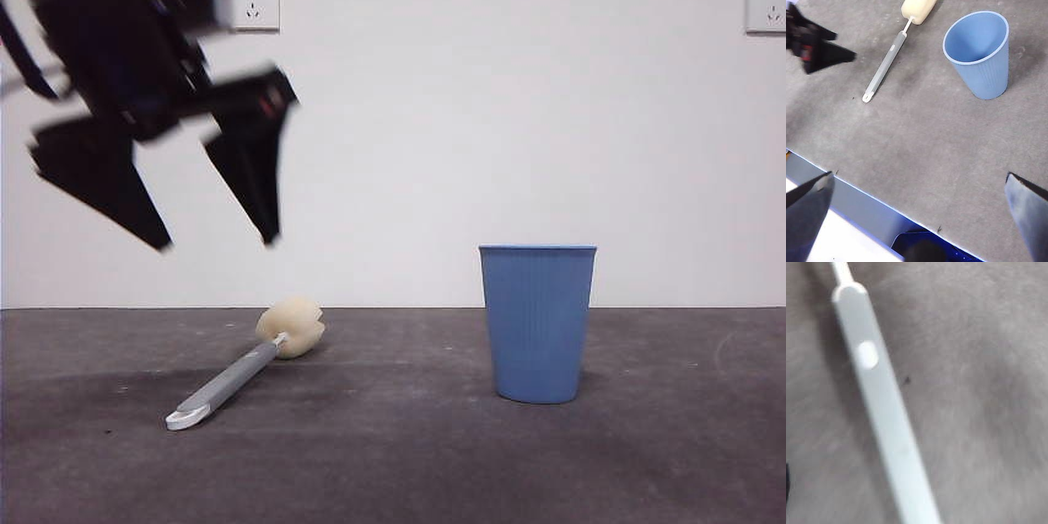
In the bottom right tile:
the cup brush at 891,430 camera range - 23.0 cm.
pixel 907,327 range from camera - 25.8 cm.
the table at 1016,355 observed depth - 25.7 cm.
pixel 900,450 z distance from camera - 22.7 cm.
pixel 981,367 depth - 25.4 cm.
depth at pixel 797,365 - 24.9 cm.
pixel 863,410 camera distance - 24.5 cm.
